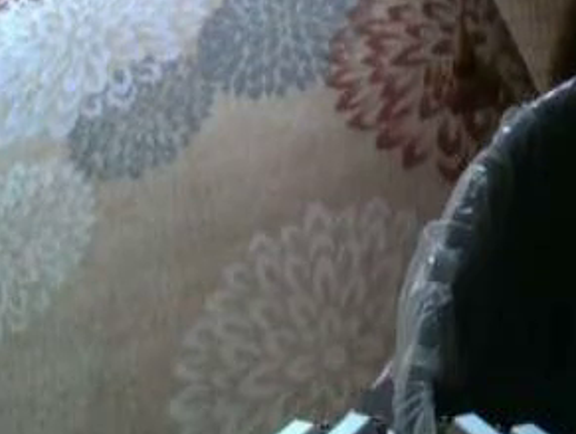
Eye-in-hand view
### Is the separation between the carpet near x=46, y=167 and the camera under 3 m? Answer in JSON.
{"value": true}

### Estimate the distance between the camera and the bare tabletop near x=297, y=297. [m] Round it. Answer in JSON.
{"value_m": null}

